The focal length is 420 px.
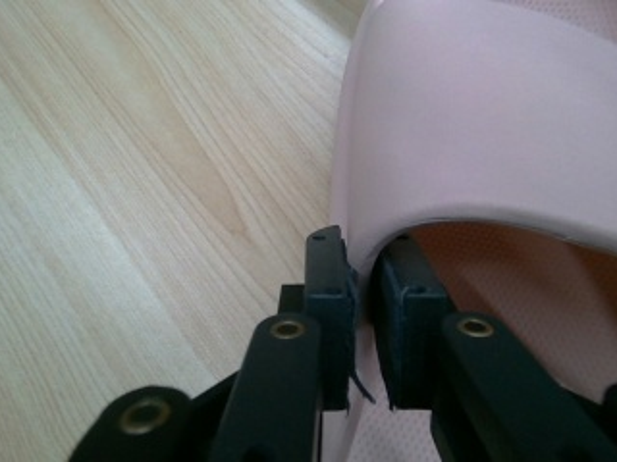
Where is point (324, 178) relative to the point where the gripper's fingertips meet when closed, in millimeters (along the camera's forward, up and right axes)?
(47, 27, -7)

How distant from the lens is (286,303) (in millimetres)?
87

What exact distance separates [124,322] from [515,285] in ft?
0.451

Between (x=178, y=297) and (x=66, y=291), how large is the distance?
0.043 metres

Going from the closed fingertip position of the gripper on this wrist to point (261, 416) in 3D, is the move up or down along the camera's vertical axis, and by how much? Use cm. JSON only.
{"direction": "down", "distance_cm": 1.7}

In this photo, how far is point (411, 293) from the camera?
73 millimetres

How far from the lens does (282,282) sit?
0.151 m

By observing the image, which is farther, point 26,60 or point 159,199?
point 26,60

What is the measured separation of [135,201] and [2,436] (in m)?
0.094

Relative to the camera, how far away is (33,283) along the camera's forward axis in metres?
0.161

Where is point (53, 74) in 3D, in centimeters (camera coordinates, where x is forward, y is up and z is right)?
(18.2, 6.7, -10.9)

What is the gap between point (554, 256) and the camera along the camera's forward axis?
0.433 ft

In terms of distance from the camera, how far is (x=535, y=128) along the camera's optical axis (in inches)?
2.67

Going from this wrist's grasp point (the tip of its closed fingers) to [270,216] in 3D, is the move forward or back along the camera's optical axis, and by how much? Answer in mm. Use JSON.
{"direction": "forward", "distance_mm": 46}

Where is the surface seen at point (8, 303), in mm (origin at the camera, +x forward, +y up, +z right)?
(160, -27, -113)

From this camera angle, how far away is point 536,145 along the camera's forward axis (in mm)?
66

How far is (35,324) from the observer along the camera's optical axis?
15.7 cm

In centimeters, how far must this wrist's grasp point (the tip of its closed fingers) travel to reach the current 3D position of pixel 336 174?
4.6

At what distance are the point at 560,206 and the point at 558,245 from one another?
0.086 m

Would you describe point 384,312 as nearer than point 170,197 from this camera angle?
Yes

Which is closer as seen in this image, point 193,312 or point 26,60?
point 193,312

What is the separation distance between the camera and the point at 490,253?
14.0 cm

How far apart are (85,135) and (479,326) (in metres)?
0.168

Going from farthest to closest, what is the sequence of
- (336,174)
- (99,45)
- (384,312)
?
1. (99,45)
2. (336,174)
3. (384,312)

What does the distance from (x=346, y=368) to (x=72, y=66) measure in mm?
179

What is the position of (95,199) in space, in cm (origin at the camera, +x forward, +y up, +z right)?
(16.6, 1.2, -8.3)

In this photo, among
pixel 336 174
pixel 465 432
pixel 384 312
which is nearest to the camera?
pixel 465 432
